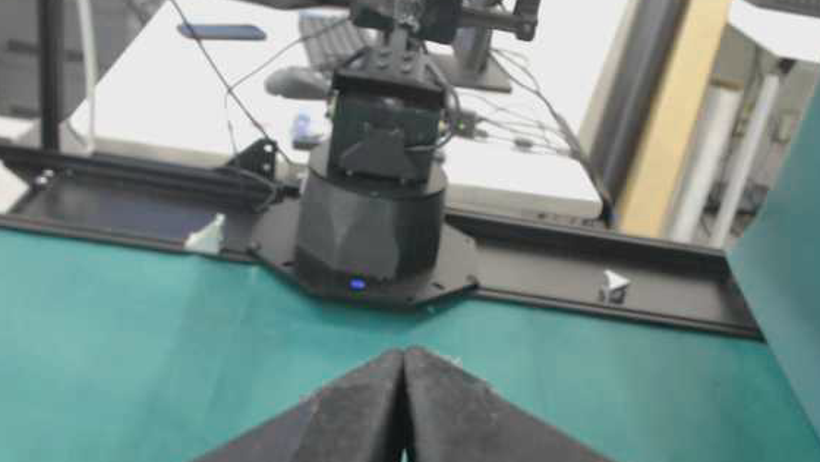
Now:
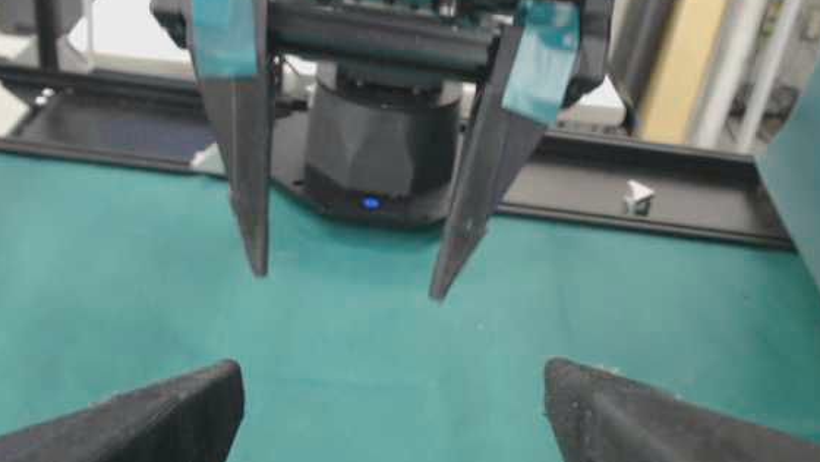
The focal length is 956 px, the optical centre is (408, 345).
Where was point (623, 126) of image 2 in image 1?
[600, 219]
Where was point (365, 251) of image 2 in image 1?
[350, 331]
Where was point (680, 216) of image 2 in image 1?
[653, 304]
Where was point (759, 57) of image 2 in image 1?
[732, 157]
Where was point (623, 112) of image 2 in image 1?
[600, 205]
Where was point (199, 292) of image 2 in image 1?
[189, 366]
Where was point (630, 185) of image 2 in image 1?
[606, 275]
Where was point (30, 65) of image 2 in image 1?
[31, 146]
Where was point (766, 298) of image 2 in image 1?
[736, 384]
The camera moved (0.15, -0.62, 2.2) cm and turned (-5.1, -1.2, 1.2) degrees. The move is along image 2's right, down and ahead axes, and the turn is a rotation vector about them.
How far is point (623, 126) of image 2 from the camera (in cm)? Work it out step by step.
Same point in image 1: (600, 219)
Lens distortion: small
Without the rotation = (600, 219) rotated by (5.1, 1.2, -1.2) degrees = (621, 126)
Shift in x = 621 - 623 = -2 px, too small to triangulate
Depth ≈ 111.0 cm
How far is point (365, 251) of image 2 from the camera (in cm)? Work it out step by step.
Same point in image 1: (350, 331)
Lens distortion: small
Without the rotation = (350, 331) rotated by (5.1, 1.2, -1.2) degrees = (369, 247)
Shift in x = 369 - 365 = 4 px, too small to triangulate
Depth ≈ 69.7 cm
